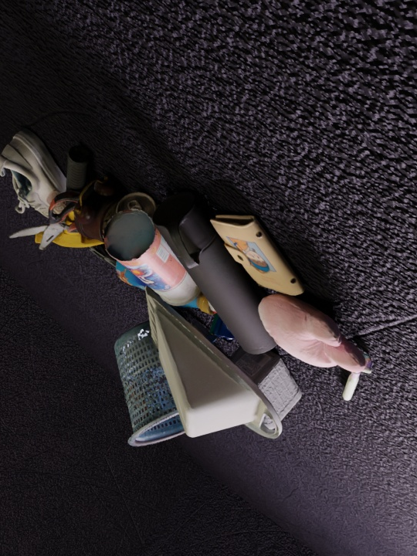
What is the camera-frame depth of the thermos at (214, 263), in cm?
89.1
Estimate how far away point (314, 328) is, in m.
0.82
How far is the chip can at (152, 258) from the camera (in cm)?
95.1
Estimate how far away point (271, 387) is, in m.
1.12
